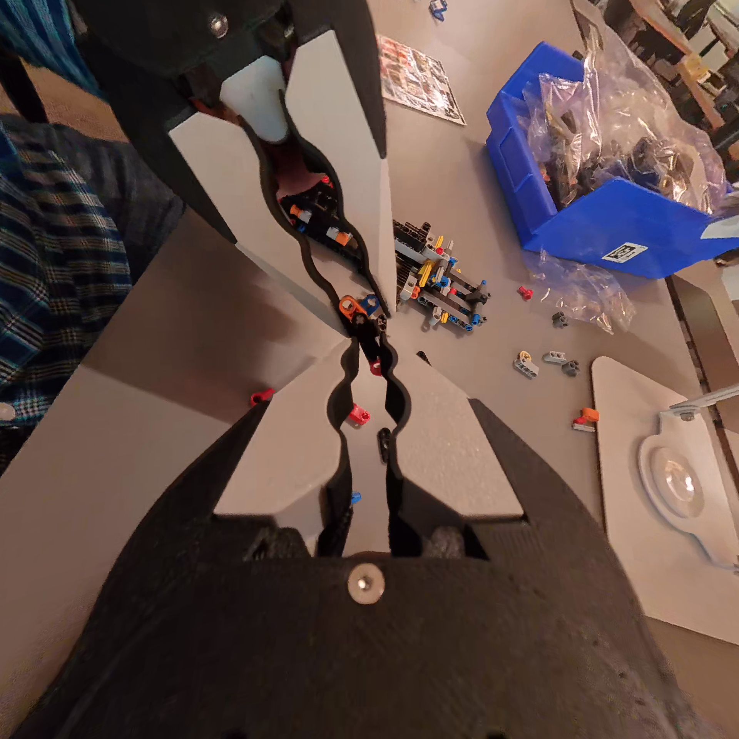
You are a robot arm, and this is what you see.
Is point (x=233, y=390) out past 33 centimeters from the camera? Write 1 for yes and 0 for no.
0
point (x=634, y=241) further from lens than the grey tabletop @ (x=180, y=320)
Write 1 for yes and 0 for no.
1
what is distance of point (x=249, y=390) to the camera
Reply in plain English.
About 19.3 centimeters from the camera.
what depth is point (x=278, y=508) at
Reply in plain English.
I'd say 6.4 centimeters.
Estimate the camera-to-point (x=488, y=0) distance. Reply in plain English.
Depth: 68.9 centimeters.
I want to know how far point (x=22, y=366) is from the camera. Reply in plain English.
16.4 centimeters from the camera.
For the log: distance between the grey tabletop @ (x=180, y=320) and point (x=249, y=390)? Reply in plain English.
Straight line: 6.2 centimeters.
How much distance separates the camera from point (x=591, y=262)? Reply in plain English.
39.6 centimeters from the camera.
